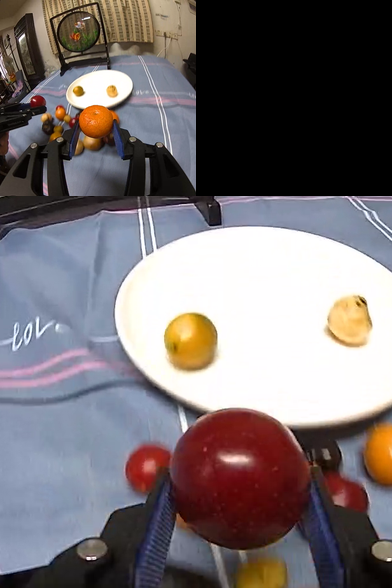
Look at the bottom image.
**To grasp the yellow-green citrus located at 191,340, what opening width is needed in centimetres?**
Around 3.7 cm

**Quick one: is the pale brown fruit located at 349,320 under 6 cm wide? (yes/no)**
Yes

**I need the width of the dark red apple located at 240,478. Give it in centimetres.**
Around 3.7 cm

**In this picture, how far from the camera is the yellow-green citrus located at 191,340 in centimetres?**
Around 26.5 cm

**Estimate how far from the lens the pale brown fruit located at 349,320 is. Give it in centimetres.**
Around 29.6 cm

